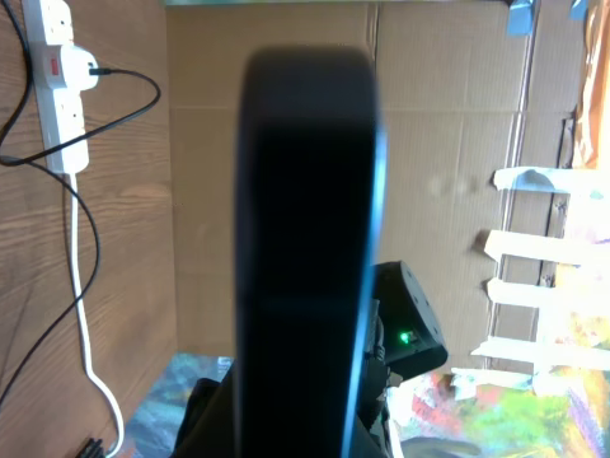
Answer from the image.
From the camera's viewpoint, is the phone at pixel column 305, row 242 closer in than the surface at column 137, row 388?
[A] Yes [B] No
A
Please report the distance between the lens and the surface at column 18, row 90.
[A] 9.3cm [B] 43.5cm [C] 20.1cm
B
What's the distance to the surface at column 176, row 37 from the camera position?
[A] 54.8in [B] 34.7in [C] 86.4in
B
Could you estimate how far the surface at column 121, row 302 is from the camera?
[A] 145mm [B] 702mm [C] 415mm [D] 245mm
B
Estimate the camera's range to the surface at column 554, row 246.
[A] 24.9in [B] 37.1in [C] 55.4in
B
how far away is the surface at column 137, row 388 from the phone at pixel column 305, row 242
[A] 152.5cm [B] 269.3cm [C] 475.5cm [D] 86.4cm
D
